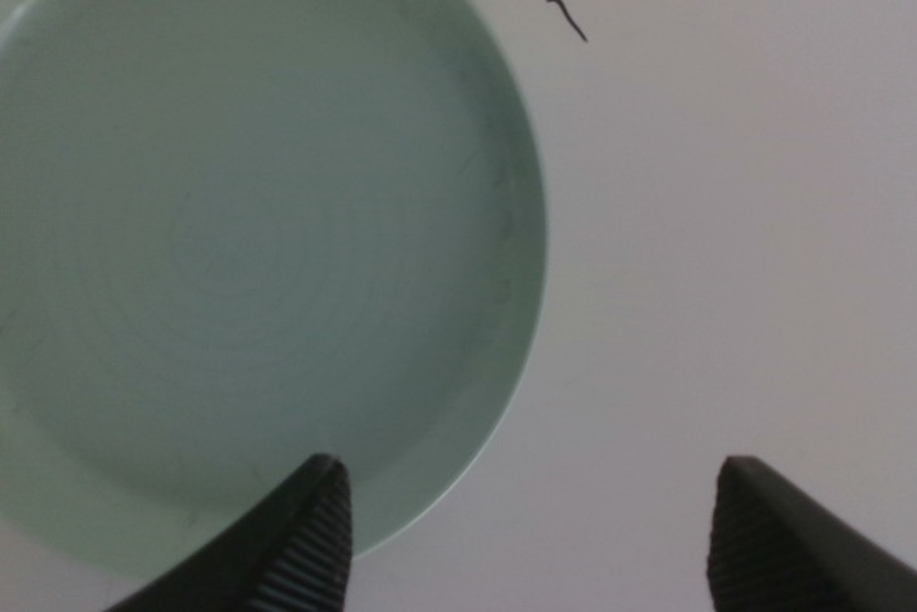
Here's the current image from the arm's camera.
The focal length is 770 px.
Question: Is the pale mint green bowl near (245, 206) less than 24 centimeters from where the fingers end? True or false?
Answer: true

